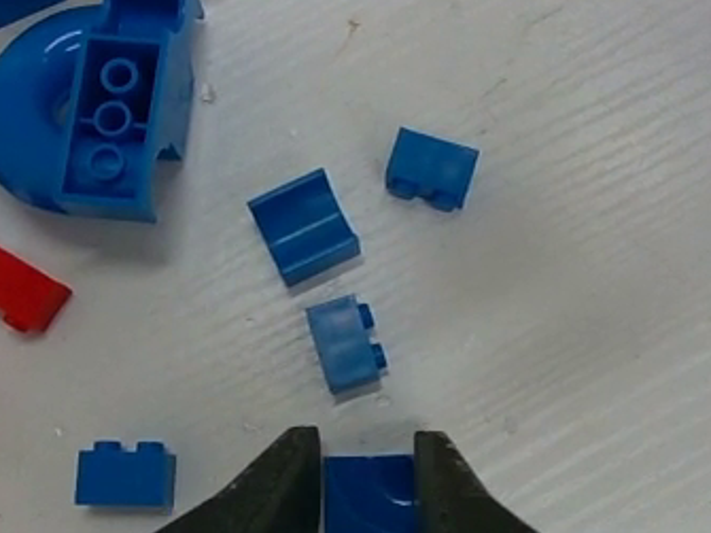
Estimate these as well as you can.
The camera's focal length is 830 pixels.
(1) If the arm adds an item to the left end of the row formed by the small blue brick located at 115,478 and the small blue lego located at 304,228, which one does it go next to, the small blue brick located at 115,478 or the small blue lego located at 304,228?
Solution: The small blue brick
(2) In pixel coordinates with the origin at the top-left and y increasing downward, which has the smaller y value: the small blue lego located at 304,228 or the small blue brick located at 115,478?
Solution: The small blue lego
(3) Which way does the small blue brick located at 115,478 slide in the picture if it's pulled toward the small blue lego located at 304,228, left or right?
Solution: Right
